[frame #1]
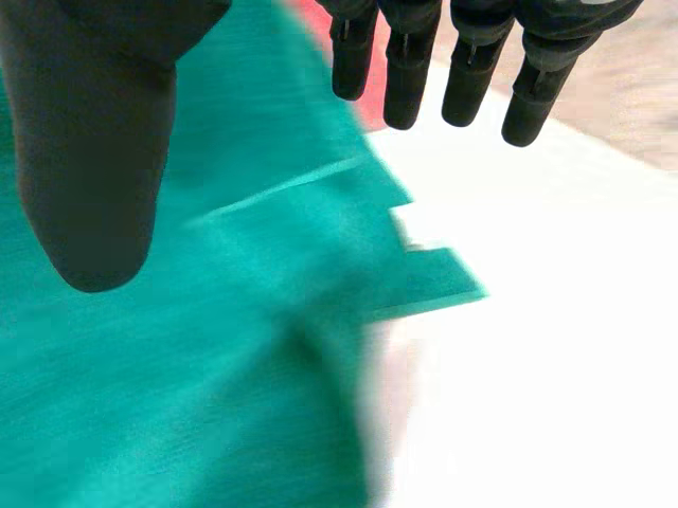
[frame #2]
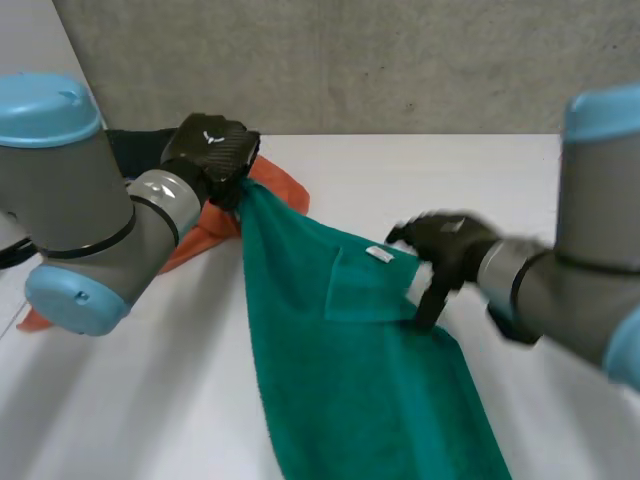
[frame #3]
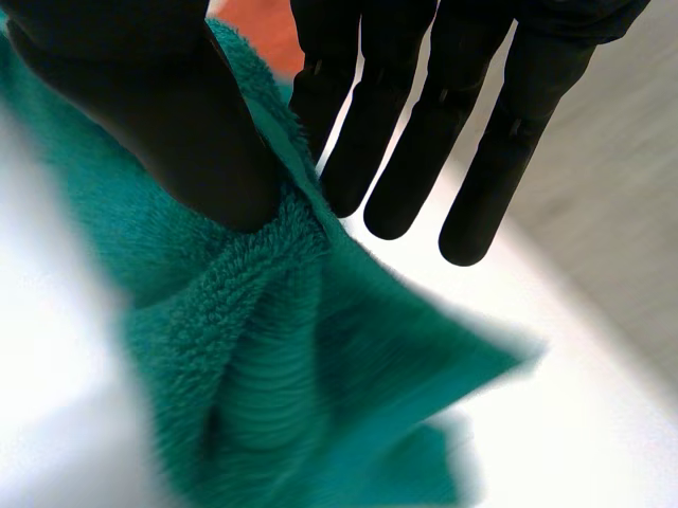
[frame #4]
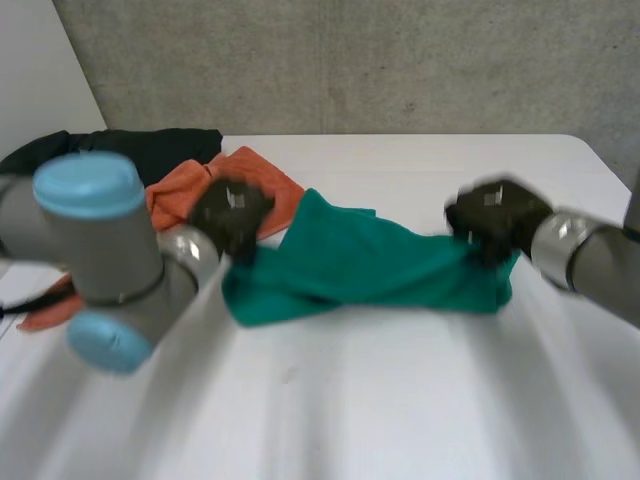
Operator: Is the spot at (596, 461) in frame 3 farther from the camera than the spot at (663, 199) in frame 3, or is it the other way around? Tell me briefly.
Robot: The spot at (663, 199) in frame 3 is more distant.
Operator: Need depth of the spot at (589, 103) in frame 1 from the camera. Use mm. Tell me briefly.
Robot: Maybe 597 mm.
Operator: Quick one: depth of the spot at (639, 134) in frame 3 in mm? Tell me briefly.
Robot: It's 516 mm away.
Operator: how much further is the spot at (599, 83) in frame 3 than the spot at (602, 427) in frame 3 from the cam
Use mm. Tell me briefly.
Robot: That's about 153 mm.
